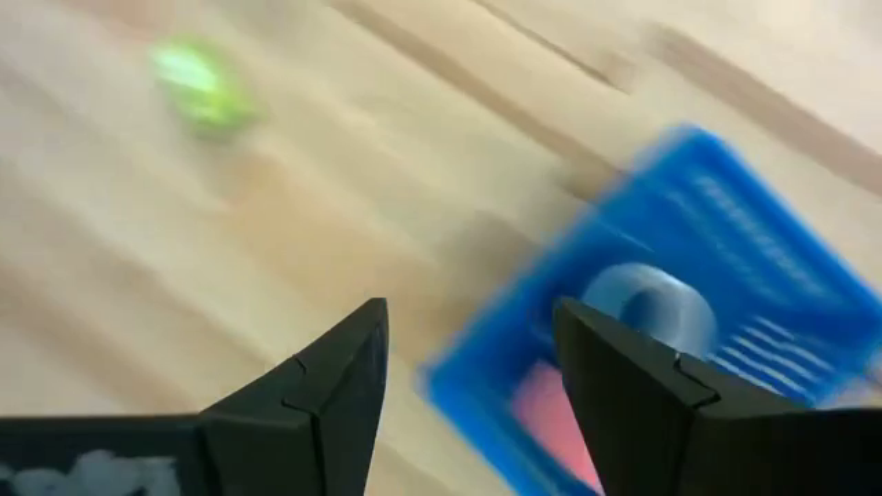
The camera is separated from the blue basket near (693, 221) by 22.9 centimetres.
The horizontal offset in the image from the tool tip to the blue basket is 12.1 centimetres to the right.
